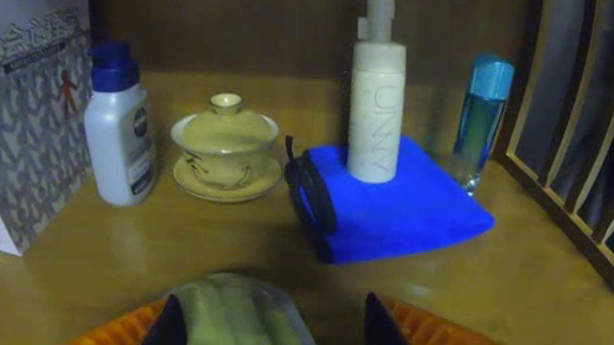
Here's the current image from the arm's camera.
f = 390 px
(1) countertop visible? Write 1 for yes and 0 for no.
Solution: 1
(2) camera to the spot at x=522, y=114 longer than camera to the spot at x=232, y=161? Write 1 for yes and 0 for no.
Solution: 1
(3) Tell me the distance between the camera and the spot at x=353, y=146.
Solution: In this image, the depth of the spot at x=353, y=146 is roughly 30.2 centimeters.
